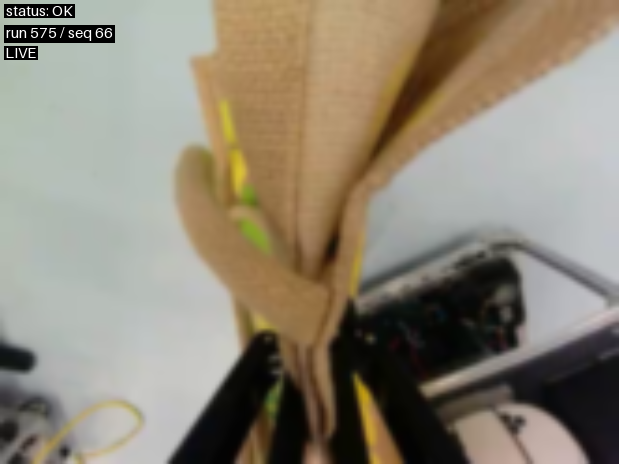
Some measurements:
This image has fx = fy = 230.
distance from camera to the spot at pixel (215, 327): 67 centimeters
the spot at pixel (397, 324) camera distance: 54 centimeters
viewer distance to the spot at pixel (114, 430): 86 centimeters
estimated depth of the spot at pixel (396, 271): 62 centimeters
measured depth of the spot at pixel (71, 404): 78 centimeters
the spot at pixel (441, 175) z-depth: 52 centimeters
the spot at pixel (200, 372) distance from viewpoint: 75 centimeters
